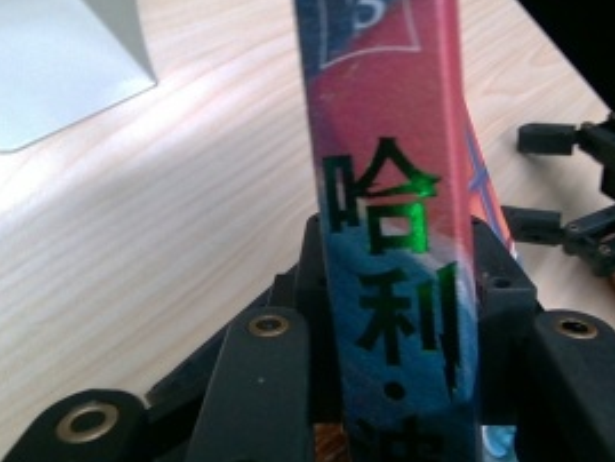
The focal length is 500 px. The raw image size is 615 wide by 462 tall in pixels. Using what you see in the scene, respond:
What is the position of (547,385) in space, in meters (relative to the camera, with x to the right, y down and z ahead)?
(0.032, 0.020, 0.063)

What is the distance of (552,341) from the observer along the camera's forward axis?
0.220ft

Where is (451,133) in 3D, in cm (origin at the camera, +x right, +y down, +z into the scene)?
(1.9, -1.2, 6.2)

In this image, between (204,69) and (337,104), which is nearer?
(337,104)

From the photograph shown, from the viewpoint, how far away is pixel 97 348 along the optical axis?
20.7 centimetres

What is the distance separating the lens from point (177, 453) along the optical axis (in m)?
0.070

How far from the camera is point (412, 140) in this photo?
0.063 metres

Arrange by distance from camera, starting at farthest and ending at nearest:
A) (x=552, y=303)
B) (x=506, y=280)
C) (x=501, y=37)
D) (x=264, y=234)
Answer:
(x=501, y=37)
(x=552, y=303)
(x=264, y=234)
(x=506, y=280)

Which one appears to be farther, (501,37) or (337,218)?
(501,37)

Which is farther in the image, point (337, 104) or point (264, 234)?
point (264, 234)

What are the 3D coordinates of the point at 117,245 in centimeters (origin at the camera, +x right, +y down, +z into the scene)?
(-8.3, 0.6, 22.5)

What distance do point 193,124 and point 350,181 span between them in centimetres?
21.5

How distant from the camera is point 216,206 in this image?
251mm

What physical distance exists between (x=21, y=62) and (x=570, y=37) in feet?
2.129

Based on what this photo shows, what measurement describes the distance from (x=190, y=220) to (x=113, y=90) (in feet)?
0.253

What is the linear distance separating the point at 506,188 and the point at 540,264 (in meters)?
0.059

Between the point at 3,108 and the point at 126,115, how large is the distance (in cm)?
5.1

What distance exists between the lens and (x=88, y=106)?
245mm

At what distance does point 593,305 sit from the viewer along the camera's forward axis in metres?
0.334

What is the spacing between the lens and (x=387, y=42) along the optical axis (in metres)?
0.061

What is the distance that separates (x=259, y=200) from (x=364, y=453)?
19.7 centimetres

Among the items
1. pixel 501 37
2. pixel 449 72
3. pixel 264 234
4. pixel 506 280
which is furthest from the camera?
pixel 501 37

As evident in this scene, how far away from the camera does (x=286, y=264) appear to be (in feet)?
0.833
